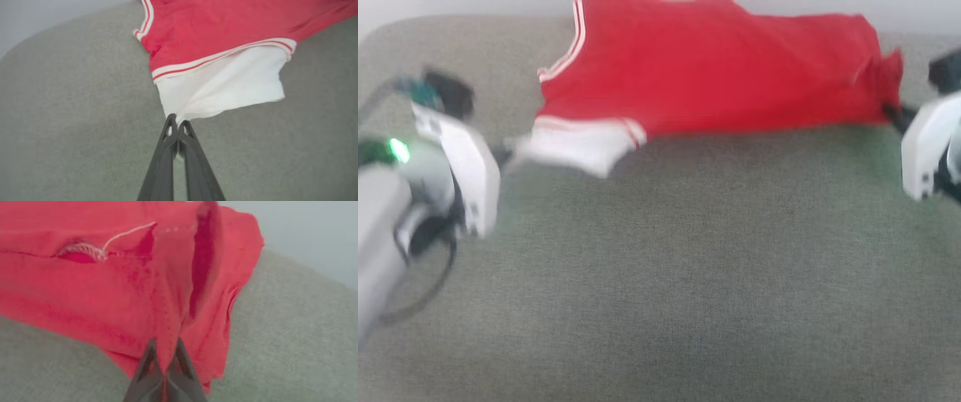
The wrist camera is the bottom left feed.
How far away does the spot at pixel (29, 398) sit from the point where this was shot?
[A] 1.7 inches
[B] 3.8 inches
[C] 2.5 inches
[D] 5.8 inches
D
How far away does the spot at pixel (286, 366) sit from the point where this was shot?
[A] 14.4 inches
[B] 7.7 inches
B
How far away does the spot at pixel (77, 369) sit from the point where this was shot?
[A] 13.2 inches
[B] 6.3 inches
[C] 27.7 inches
B
